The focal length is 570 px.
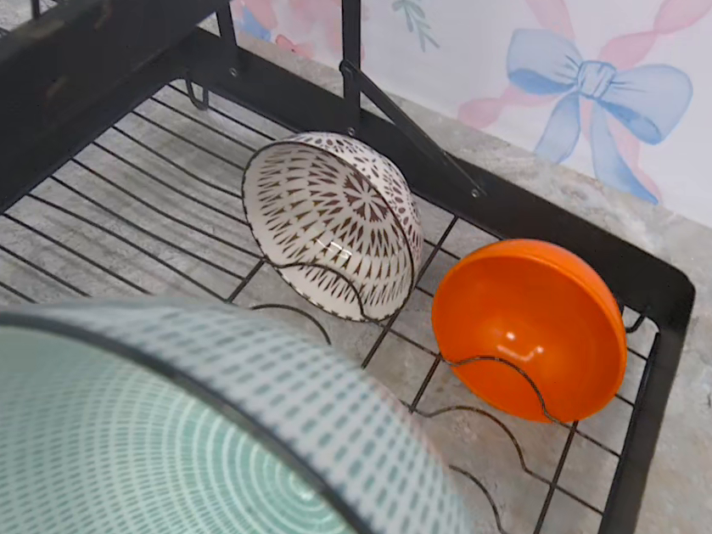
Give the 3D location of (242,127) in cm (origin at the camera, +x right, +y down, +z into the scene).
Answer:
(-8.1, -9.9, 48.1)

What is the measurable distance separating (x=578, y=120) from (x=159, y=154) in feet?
1.05

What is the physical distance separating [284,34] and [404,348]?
31.6cm

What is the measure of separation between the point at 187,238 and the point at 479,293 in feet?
0.69

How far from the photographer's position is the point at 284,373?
7.4 centimetres

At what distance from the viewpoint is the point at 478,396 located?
340mm

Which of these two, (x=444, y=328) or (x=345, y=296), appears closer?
(x=444, y=328)

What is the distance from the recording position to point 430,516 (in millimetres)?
70

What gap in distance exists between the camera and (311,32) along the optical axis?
1.732 feet

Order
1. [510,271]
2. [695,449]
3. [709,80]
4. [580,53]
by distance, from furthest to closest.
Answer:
1. [580,53]
2. [709,80]
3. [695,449]
4. [510,271]

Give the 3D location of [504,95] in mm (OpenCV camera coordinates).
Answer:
(125, -132, 468)

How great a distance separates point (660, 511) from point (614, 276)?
0.467 feet

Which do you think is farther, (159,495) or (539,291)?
(539,291)

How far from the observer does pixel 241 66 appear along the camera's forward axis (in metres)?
0.43

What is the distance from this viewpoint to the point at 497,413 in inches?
13.18

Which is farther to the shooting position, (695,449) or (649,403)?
(695,449)

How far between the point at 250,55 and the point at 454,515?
15.44 inches

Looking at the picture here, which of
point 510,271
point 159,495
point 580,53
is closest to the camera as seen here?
point 159,495

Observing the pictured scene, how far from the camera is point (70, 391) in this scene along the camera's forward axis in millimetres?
121

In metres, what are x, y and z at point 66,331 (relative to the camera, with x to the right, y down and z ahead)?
(-0.034, 0.008, 0.080)

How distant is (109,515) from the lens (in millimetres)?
134

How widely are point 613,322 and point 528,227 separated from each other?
122mm

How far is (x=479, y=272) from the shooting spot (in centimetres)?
30.1
